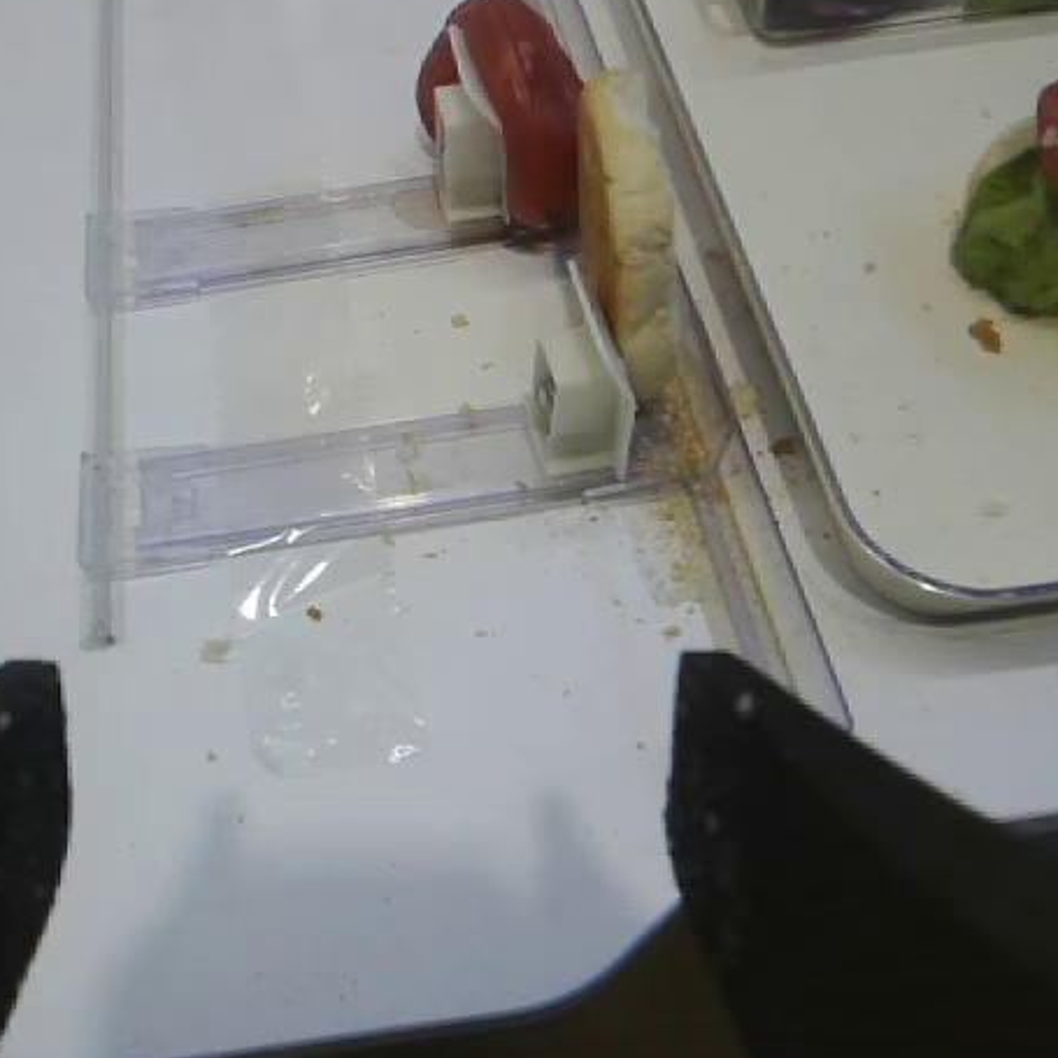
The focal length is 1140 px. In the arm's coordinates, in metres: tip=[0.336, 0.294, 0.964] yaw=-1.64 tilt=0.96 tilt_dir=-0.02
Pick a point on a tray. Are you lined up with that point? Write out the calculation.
Tray: pixel (824, 503)
Where the gripper would land if it went straight down: (409, 990)
Error right in the picture ≈ 0.117 m
Error up in the picture ≈ 0.120 m
Picture right, in the arm's axes = (cos(yaw), sin(yaw)) = (cos(-1.64), sin(-1.64)) = (-0.069, -0.998)
Picture up, in the arm's axes = (-sin(yaw), cos(yaw)) = (0.998, -0.069)
Move = error right × picture right + error up × picture up = 0.117 × (-0.069, -0.998) + 0.120 × (0.998, -0.069) = (0.112, -0.125) m
Target = tip + move = (0.336, 0.294) + (0.112, -0.125) = (0.448, 0.169) m
Distance to move = √(0.112² + (-0.125)²) = 0.168 m
Lined up (within 0.02 m)? 0.168 ≥ 0.02, so no
